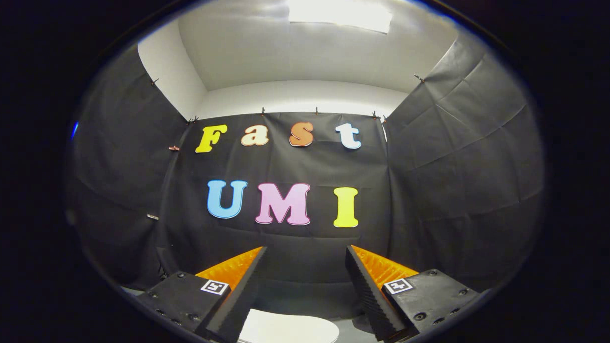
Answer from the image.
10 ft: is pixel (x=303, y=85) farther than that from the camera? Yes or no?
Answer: No
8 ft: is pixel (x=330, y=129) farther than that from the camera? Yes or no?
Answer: No
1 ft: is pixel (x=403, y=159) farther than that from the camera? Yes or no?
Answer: Yes
